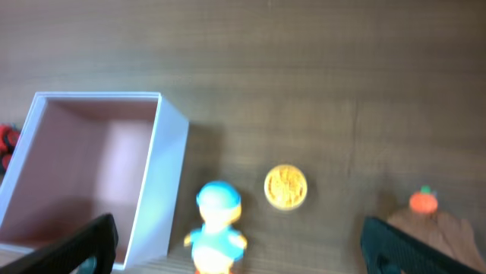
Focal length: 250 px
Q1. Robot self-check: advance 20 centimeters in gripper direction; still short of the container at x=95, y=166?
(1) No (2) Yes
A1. (2)

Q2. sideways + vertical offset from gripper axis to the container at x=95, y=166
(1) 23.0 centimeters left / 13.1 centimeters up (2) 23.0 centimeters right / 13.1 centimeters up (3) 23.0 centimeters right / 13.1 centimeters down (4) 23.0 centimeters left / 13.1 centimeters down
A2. (4)

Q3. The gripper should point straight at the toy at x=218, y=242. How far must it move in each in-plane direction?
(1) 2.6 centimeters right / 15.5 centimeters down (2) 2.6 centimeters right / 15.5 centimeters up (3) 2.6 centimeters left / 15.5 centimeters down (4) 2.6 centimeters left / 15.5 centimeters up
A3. (3)

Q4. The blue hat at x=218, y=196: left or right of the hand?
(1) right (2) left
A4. (2)

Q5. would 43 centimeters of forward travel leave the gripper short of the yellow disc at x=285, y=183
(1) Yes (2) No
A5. (2)

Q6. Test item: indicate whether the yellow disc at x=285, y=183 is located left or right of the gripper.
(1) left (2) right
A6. (2)

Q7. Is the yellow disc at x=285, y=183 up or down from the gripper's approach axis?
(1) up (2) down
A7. (2)

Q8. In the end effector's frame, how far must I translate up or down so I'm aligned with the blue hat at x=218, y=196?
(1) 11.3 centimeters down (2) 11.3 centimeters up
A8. (1)

